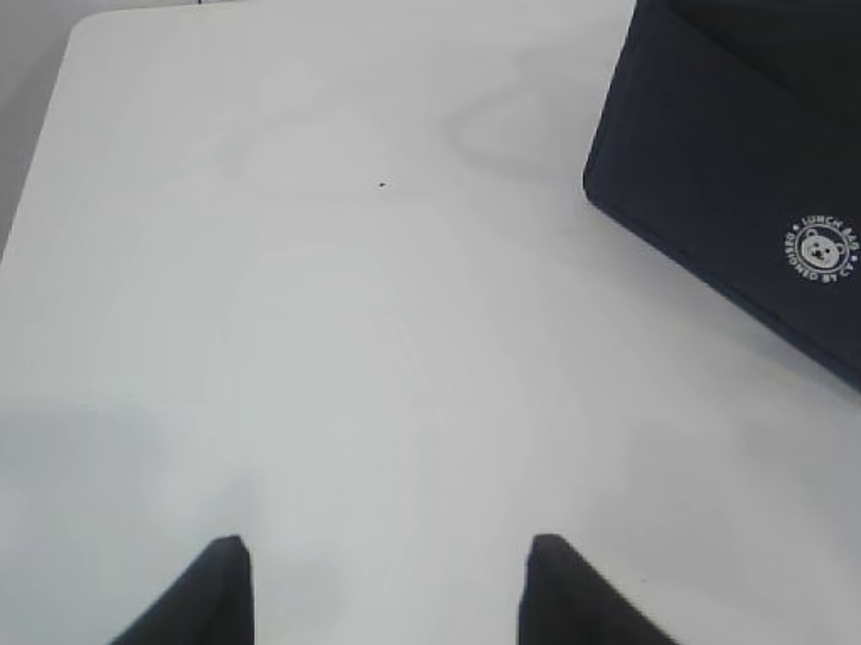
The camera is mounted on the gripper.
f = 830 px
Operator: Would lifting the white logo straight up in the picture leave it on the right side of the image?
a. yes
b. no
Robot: a
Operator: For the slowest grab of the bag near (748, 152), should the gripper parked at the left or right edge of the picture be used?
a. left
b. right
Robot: a
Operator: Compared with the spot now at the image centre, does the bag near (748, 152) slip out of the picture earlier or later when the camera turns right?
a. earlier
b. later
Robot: b
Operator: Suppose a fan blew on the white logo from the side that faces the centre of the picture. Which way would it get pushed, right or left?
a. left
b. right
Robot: b
